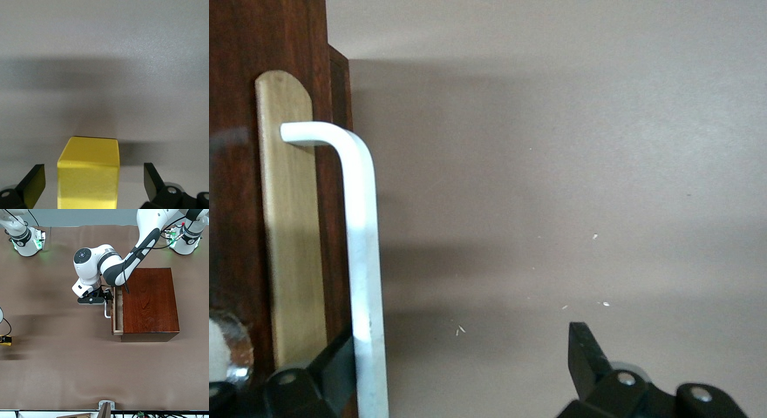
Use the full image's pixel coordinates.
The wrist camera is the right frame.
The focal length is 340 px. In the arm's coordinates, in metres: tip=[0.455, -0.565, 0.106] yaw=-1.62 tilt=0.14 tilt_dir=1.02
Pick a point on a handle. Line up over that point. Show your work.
Handle: pixel (365, 261)
Where the gripper would land: (495, 284)
Offset right in the image ≈ -0.030 m
Offset up in the image ≈ 0.046 m
Image right, in the arm's axes = (cos(yaw), sin(yaw)) = (cos(-1.62), sin(-1.62)) = (-0.049, -0.999)
Image up, in the arm's axes = (-sin(yaw), cos(yaw)) = (0.999, -0.049)
Move = offset right × image right + offset up × image up = -0.030 × (-0.049, -0.999) + 0.046 × (0.999, -0.049) = (0.047, 0.028) m
New position = tip + move = (0.455, -0.565) + (0.047, 0.028) = (0.502, -0.537) m
Distance to move = √(0.047² + 0.028²) = 0.055 m
Already lined up (within 0.02 m)? 0.055 ≥ 0.02, so no
